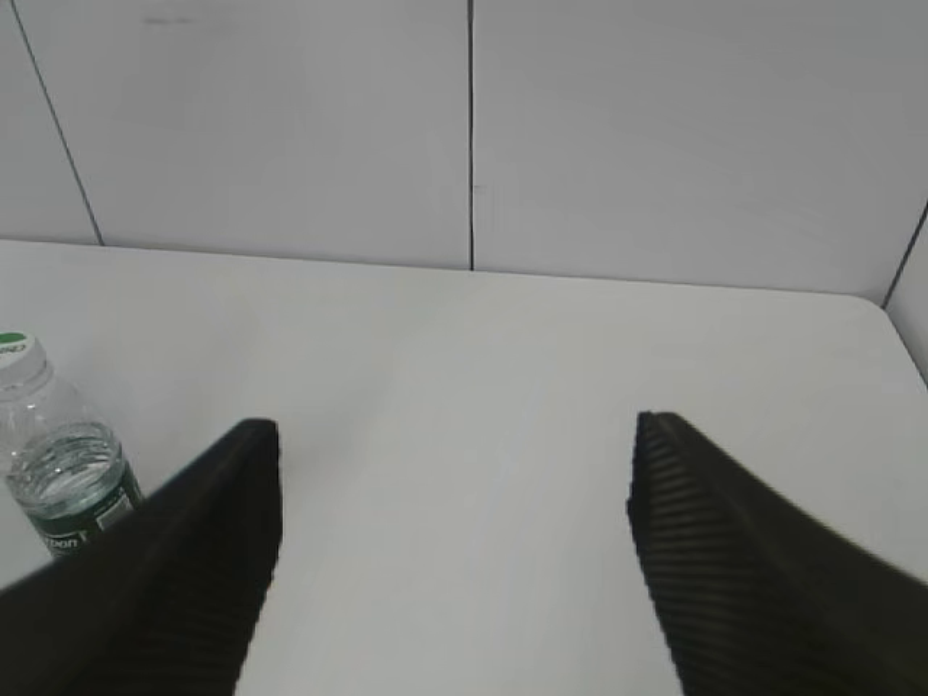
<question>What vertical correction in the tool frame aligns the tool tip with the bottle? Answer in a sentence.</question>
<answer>Looking through the wrist camera, the vertical separation between the gripper's forward line and the bottle is 16.6 centimeters down.</answer>
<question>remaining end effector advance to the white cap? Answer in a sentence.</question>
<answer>The remaining forward travel before the fingers are even with the white cap is 22.2 centimeters.</answer>
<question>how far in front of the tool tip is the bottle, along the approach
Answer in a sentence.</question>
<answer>Along the tool axis, the bottle sits beyond the tool tip by 22.6 centimeters.</answer>
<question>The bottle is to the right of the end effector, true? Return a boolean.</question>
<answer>False</answer>
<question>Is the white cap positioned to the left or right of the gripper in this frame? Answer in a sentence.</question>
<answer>The side of the gripper that the white cap is on is the left.</answer>
